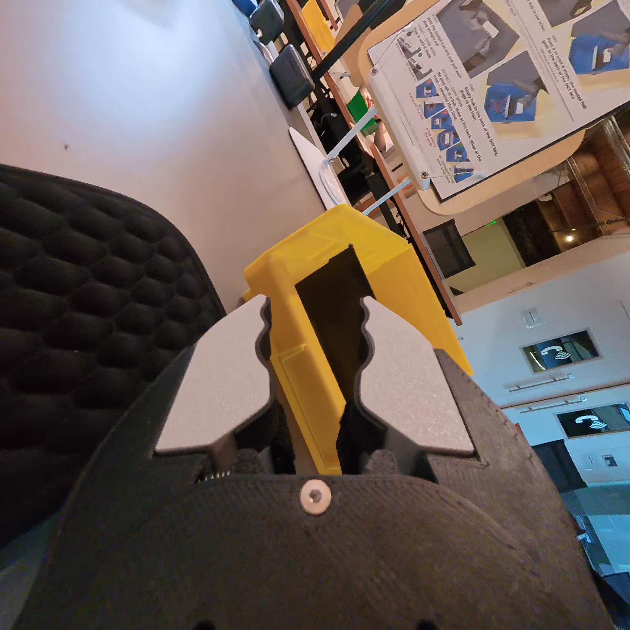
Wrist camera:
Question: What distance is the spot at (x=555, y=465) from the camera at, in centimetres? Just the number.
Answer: 223.1

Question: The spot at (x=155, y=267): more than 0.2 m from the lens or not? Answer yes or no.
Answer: no

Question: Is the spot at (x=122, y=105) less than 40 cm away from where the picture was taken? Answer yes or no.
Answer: yes

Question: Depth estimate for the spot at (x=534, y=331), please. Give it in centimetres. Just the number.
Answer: 393.0

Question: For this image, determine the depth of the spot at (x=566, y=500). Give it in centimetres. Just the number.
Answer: 390.2

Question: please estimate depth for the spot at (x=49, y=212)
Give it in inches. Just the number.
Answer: 4.1

